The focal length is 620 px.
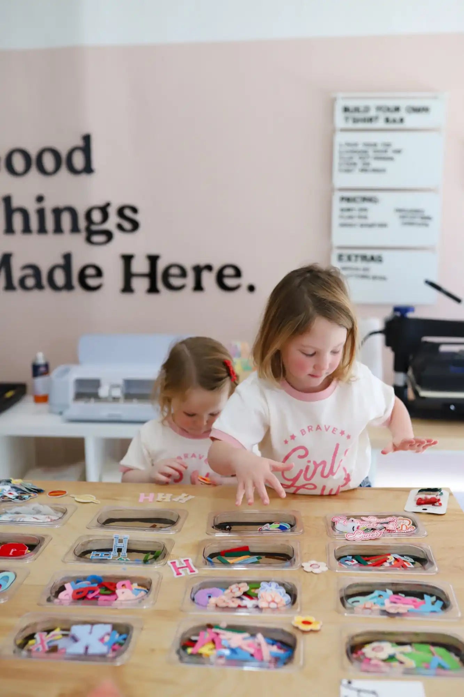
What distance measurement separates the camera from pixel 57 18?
8.22ft

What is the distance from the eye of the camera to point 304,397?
47.0 inches

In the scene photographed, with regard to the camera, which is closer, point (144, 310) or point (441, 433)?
point (441, 433)

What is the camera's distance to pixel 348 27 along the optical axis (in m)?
2.43

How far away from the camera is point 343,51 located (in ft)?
8.01

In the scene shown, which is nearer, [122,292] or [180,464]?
[180,464]

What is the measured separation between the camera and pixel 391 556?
0.89 m

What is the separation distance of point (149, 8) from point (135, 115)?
408mm

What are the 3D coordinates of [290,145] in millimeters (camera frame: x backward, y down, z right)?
(-2529, -824, 238)

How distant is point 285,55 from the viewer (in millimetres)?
2469

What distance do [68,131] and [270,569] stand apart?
2245 millimetres

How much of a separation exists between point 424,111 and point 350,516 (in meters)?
1.94

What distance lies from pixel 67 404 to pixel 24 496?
4.08ft

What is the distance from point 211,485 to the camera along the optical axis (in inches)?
47.0

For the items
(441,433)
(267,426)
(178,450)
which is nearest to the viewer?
(267,426)

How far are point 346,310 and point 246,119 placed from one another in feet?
5.45

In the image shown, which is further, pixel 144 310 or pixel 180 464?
pixel 144 310

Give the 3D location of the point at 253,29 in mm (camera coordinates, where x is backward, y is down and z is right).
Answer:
(-2461, -1261, 87)

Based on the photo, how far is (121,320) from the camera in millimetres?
2684

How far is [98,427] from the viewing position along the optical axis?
7.43 feet

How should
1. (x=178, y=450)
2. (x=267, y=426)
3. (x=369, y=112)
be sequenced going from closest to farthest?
(x=267, y=426) < (x=178, y=450) < (x=369, y=112)

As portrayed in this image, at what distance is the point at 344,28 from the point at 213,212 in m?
0.87

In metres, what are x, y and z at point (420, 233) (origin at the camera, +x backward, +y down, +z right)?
(-2.52, -0.47, 0.77)
